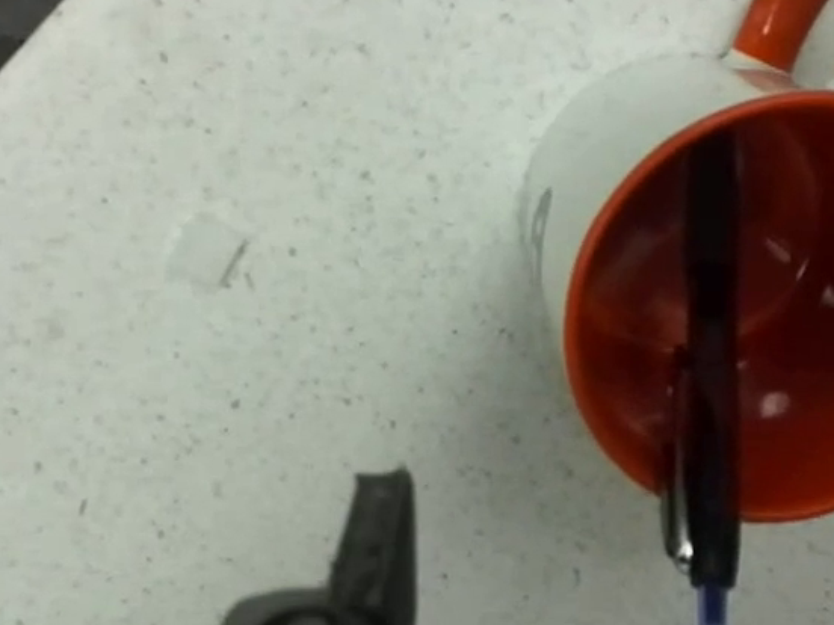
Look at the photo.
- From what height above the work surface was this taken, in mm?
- 289mm
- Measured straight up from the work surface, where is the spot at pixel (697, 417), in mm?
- 89mm
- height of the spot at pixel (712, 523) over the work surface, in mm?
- 106mm
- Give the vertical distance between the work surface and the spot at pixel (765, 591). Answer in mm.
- 0mm
